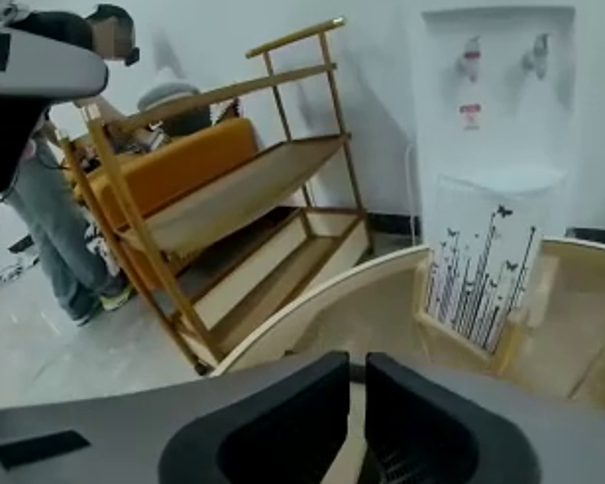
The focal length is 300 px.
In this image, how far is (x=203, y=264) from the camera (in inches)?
45.19

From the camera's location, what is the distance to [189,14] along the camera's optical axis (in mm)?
1044

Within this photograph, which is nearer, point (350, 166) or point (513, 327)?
point (513, 327)

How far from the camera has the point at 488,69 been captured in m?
0.35

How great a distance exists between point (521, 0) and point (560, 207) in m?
0.36

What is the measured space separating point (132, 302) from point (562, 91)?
1.55 meters

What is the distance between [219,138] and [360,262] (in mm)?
695

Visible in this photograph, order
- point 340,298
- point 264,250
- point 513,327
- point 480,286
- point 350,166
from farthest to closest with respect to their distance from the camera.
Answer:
point 264,250 > point 350,166 > point 340,298 > point 480,286 > point 513,327

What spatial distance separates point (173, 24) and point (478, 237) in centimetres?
152.0

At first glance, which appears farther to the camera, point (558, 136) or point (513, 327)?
point (558, 136)

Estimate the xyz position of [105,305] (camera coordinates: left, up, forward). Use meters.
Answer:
(0.873, -0.291, 1.234)

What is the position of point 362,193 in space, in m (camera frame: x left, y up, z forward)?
(-0.225, 0.182, 1.096)

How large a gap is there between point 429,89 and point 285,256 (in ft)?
2.68

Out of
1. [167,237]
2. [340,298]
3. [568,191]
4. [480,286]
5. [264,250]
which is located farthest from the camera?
[264,250]

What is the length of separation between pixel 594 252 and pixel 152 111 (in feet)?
2.08

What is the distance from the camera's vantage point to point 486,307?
20.8 cm

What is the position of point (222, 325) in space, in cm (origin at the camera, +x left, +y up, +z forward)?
(24.2, -25.2, 89.8)

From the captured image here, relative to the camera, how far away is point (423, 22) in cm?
33.3

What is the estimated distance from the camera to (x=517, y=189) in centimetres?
41.5

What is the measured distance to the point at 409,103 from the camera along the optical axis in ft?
2.63

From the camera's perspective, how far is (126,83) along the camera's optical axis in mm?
1553

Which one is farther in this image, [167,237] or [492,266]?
[167,237]

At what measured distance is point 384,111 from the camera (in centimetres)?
86.1
